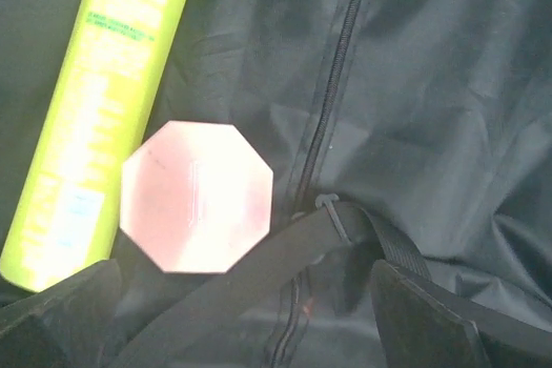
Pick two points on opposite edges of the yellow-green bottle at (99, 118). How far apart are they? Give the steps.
Physical size ≈ 4.2 cm
Opposite edges: (51, 103), (143, 132)
Apparent size = √((143 - 51)² + (132 - 103)²) = 96 px
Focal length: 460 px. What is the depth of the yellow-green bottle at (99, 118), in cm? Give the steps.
Depth = focal length × physical size / apparent size = 460 × 4.2 / 96 = 20.1 cm
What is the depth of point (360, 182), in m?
0.251
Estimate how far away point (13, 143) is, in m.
0.204
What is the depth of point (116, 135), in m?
0.206
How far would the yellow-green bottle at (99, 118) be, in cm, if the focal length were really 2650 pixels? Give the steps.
Depth = focal length × physical size / apparent size = 2650 × 4.2 / 96 = 115.9 cm
